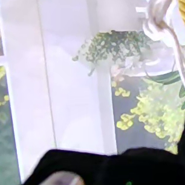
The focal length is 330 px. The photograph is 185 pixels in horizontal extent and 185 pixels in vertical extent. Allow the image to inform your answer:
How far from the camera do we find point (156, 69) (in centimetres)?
52.7

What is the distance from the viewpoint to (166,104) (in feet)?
1.75

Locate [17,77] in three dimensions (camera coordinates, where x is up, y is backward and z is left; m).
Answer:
(0.020, -0.452, 0.090)

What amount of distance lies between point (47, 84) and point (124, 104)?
0.384 feet

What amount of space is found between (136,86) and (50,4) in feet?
0.56

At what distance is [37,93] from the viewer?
0.46 metres

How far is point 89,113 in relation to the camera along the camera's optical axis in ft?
1.60

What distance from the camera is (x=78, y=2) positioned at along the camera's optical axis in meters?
0.48

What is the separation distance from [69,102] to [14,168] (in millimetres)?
108

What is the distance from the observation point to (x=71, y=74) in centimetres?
47.7

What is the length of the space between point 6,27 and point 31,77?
69 millimetres

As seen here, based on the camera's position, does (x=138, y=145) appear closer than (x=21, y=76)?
No

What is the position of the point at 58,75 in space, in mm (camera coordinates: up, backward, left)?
(24, -471, 42)

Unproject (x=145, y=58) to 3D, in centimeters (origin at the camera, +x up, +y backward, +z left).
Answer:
(5.3, -51.9, -8.5)

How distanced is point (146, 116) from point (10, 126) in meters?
0.20

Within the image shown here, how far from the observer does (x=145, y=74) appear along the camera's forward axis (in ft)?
1.70

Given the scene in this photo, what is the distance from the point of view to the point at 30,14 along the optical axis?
18.06 inches

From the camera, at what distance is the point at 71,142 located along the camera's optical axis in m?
0.48

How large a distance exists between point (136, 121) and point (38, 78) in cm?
16.0

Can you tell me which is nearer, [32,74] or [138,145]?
[32,74]
